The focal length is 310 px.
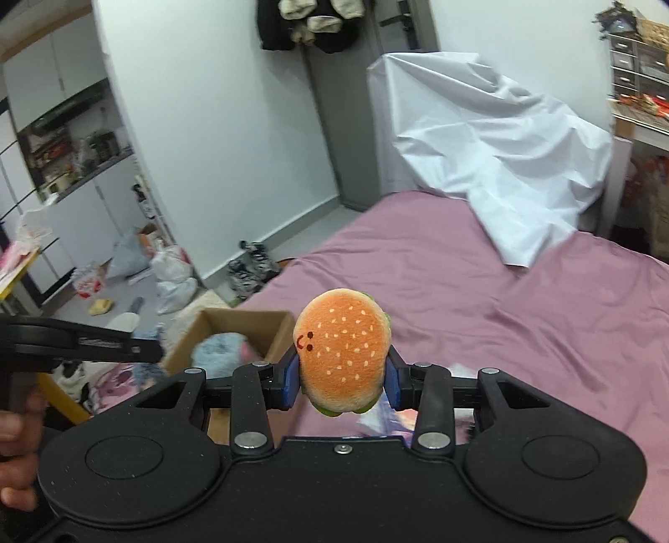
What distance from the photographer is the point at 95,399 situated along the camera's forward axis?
0.830 metres

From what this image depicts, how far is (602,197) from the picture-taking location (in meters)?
0.502

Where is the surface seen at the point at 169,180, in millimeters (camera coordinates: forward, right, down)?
(1143, -739, -405)

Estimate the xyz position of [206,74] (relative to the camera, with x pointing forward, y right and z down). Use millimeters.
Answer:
(1055, -589, -869)

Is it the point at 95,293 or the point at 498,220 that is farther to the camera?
the point at 95,293

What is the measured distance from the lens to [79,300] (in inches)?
67.84

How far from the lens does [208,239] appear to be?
136.2cm

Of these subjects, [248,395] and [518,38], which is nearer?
[248,395]

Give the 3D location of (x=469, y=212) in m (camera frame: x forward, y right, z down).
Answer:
(0.572, 0.248, -0.123)

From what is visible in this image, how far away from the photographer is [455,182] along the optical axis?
64.2 centimetres

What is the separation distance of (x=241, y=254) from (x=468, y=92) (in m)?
1.227

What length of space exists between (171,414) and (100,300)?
210.7 centimetres

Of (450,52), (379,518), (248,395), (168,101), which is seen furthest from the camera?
(168,101)

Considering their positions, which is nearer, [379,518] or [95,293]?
[379,518]

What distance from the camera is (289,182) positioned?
1.549m

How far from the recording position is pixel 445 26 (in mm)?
769

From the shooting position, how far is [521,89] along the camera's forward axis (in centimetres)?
65.2

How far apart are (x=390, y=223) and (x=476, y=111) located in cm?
42.7

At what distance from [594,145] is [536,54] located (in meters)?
0.428

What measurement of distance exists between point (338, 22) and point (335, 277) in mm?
1034

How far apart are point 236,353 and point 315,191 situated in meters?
1.445

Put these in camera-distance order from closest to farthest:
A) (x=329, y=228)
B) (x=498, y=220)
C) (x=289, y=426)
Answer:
(x=289, y=426)
(x=498, y=220)
(x=329, y=228)

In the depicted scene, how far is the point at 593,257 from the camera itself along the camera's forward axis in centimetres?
38.5
